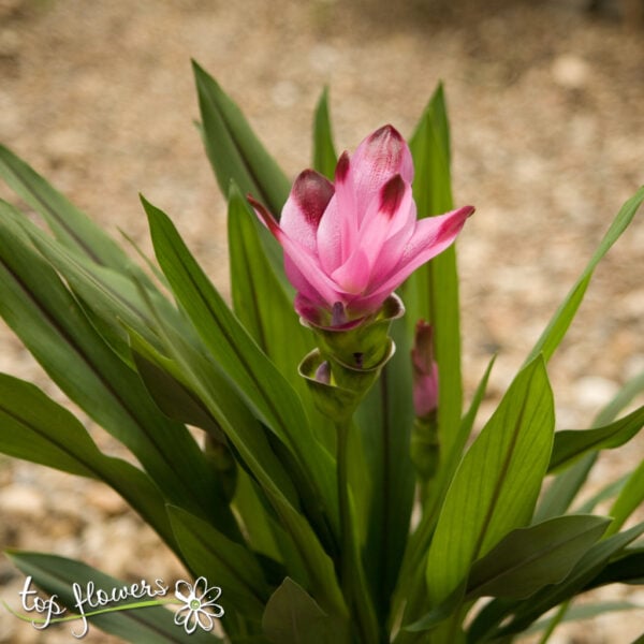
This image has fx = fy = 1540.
hey which is further back, the small stone @ (x=570, y=71) or pixel (x=495, y=282)
Answer:
The small stone @ (x=570, y=71)
In this picture, how far from the camera is the green stem @ (x=351, y=552)?
Answer:
28.4 inches
Estimate the distance that separates the green stem @ (x=351, y=552) and the small stone @ (x=570, y=71).
Answer:
46.8 inches
How far does the pebble @ (x=595, y=391) lie from the point of view of this shot?
Answer:
51.4 inches
